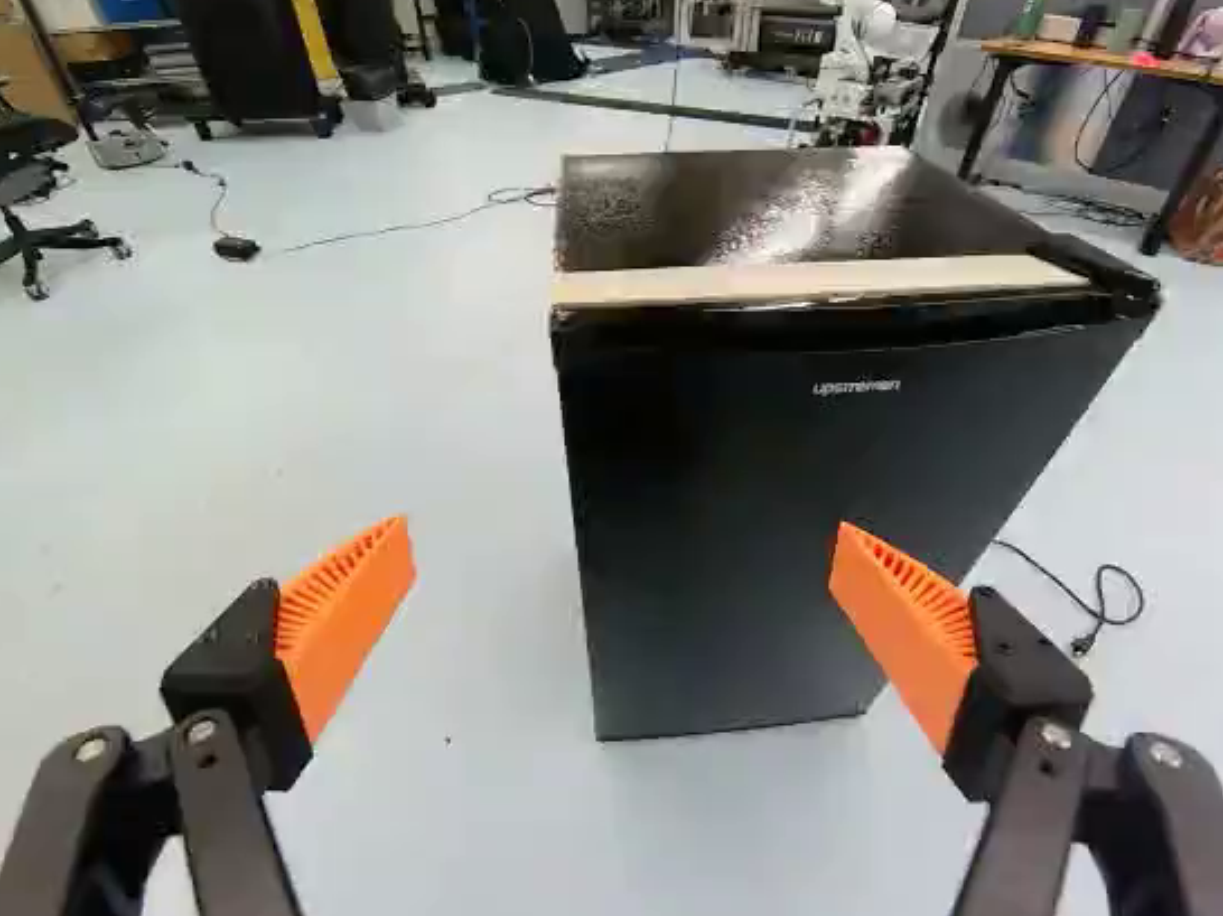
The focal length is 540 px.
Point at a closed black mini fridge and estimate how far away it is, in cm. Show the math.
Pixel: (762, 505)
Edge pixels: (564, 449), (1068, 431)
Size in pixels = √((1068 - 564)² + (449 - 431)²) = 504 px
Physical size ≈ 46.3 cm
Depth = focal length × physical size / size in pixels = 540 × 46.3 / 504 = 49.6 cm
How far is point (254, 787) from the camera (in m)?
0.09
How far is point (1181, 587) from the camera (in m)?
1.13
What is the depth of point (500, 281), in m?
2.19
